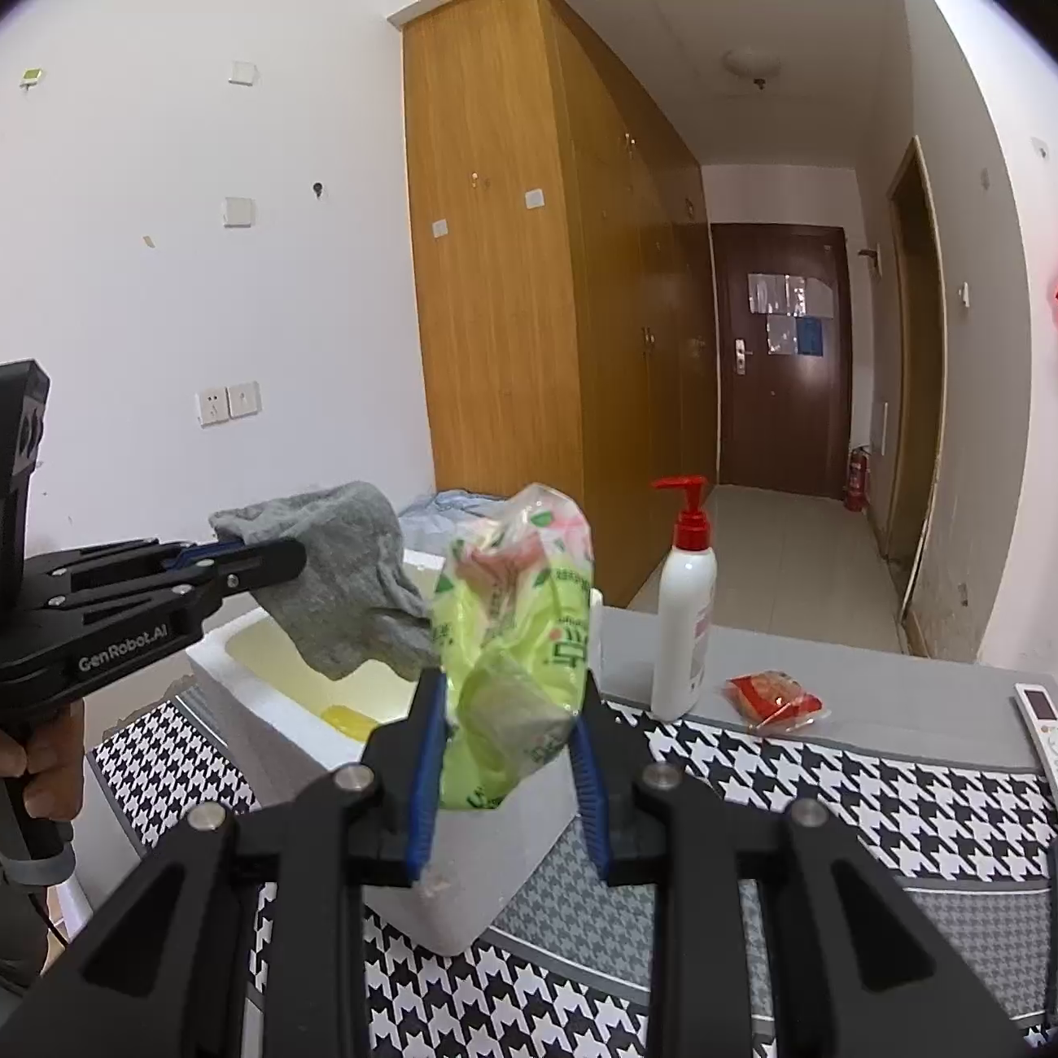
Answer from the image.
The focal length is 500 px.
[request] What's the length of the vector from the green plastic packet seen at (x=512, y=644) to the grey sock seen at (x=343, y=586)?
A) 5.1 cm
B) 13.9 cm
C) 8.4 cm
D) 22.9 cm
[reply] B
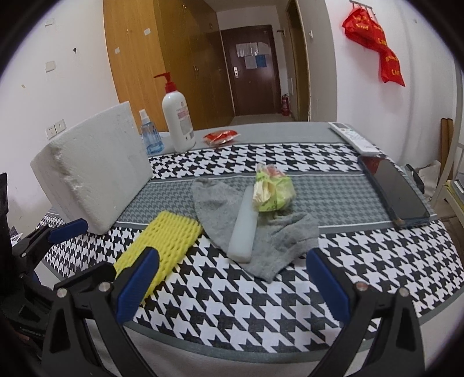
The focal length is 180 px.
[request] What's the length of the vector from the red packet seen at (x=220, y=136) to the remote seen at (x=354, y=137)?
A) 50.7 cm
B) 30.0 cm
C) 10.5 cm
D) 17.7 cm
[reply] B
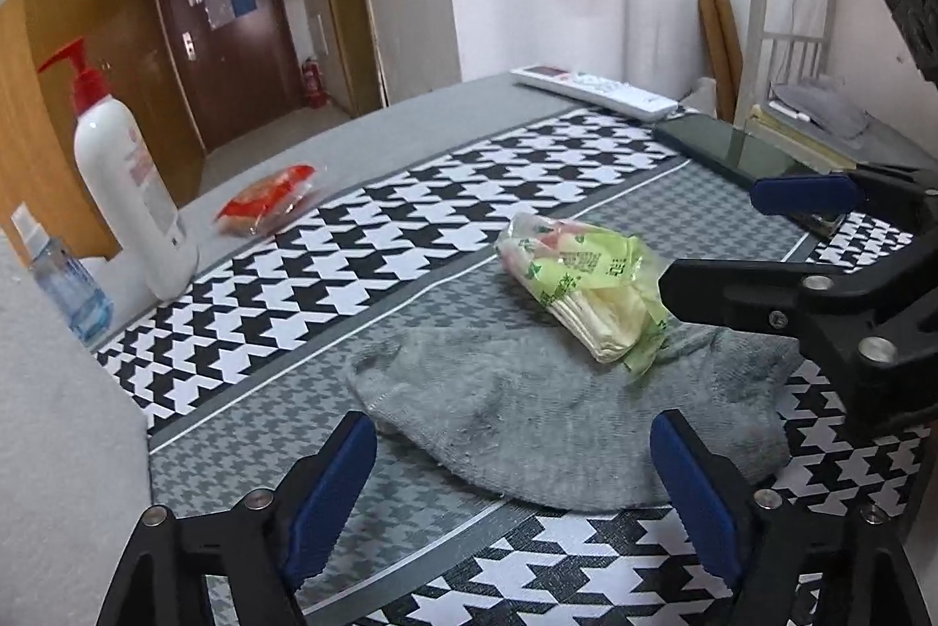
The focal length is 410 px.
[request] What's the length of the vector from the grey sock seen at (x=562, y=413) to the green tissue pack seen at (x=589, y=280)?
A) 11.9 cm
B) 5.0 cm
C) 18.4 cm
D) 7.7 cm
[reply] B
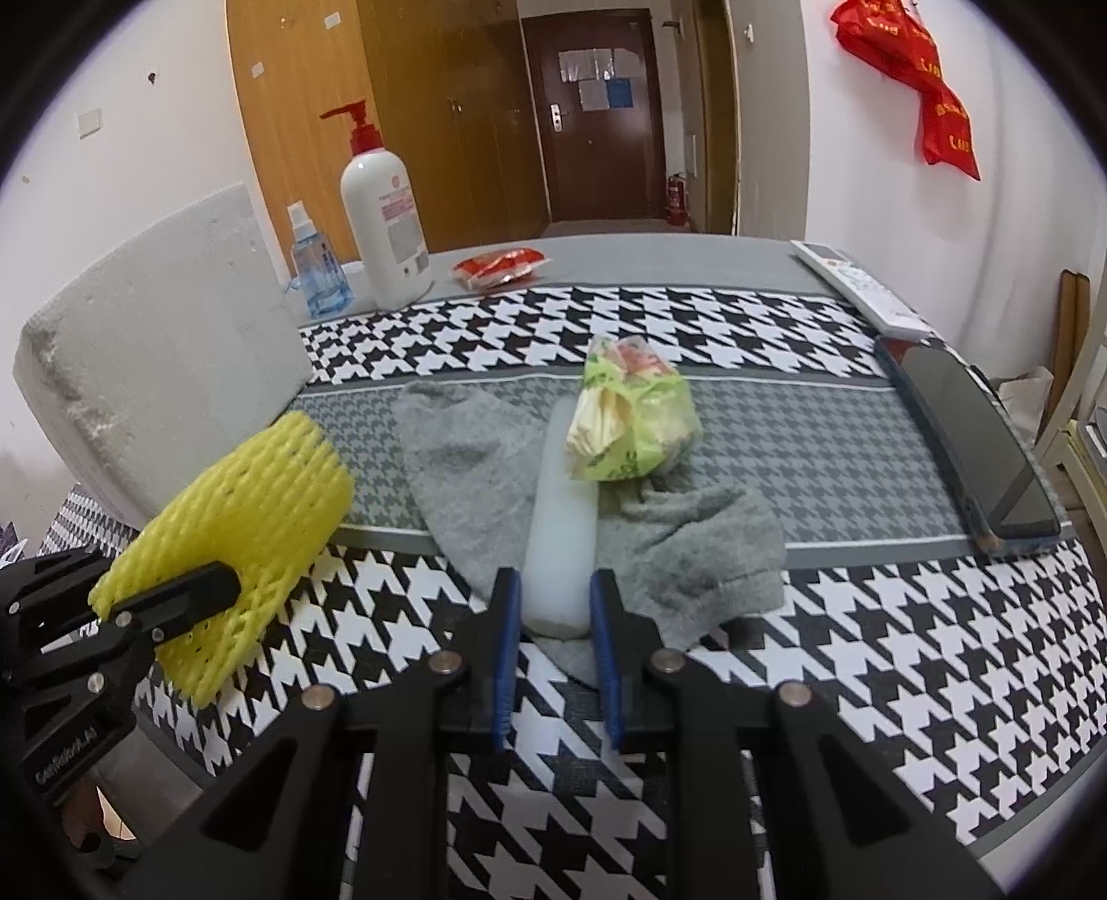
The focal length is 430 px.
[request] What's the length of the vector from the green wrapped packet seen at (x=634, y=422) to the grey sock seen at (x=483, y=477)?
A) 9.9 cm
B) 15.9 cm
C) 25.3 cm
D) 6.2 cm
[reply] D
